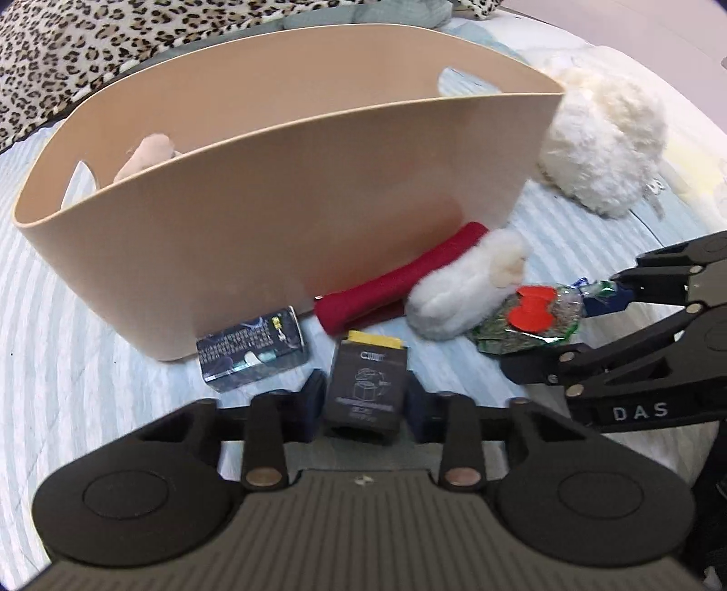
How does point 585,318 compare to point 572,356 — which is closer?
point 572,356

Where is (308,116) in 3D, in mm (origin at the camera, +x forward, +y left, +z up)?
(272, 50, 162)

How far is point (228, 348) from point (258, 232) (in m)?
0.061

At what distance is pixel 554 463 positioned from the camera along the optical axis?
5.8cm

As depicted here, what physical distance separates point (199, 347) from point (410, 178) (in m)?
0.118

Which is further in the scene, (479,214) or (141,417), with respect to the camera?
(479,214)

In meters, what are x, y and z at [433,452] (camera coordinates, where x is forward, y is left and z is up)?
(0.144, -0.032, -0.072)

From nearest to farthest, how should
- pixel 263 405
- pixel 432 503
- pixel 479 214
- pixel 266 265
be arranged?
1. pixel 432 503
2. pixel 263 405
3. pixel 266 265
4. pixel 479 214

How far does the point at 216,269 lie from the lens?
0.385 ft

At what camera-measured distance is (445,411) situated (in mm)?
95

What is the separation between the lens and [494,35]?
518mm

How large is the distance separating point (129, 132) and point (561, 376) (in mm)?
322

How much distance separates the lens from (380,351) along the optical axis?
0.139 meters

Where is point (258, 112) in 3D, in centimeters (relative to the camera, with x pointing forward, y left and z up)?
(24.7, 8.9, 15.5)

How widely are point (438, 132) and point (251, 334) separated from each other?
0.116 meters

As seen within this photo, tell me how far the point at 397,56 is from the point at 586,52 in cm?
63.8

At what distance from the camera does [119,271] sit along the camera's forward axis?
9.5 centimetres

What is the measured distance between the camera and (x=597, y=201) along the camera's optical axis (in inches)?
9.74

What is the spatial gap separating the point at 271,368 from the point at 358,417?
52mm

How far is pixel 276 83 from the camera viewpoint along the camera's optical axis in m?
0.237

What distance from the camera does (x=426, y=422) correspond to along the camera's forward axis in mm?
95

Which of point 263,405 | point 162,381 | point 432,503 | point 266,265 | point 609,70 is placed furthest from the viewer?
point 609,70
